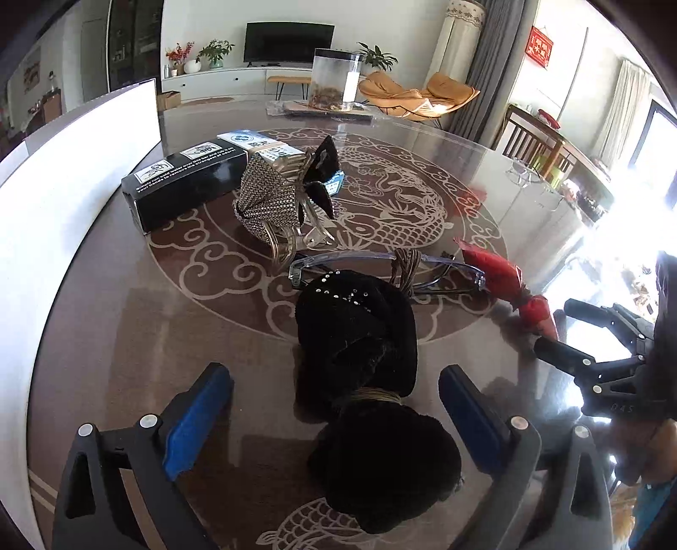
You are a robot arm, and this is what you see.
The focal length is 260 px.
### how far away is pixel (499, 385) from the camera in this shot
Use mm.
roughly 123 millimeters

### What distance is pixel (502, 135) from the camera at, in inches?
roughly 64.2 inches

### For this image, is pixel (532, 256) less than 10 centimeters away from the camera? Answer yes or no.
no

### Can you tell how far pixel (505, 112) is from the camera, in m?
roughly 1.480 meters

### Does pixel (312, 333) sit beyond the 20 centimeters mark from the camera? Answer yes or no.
no

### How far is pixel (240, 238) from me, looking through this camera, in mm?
roughly 161 millimeters

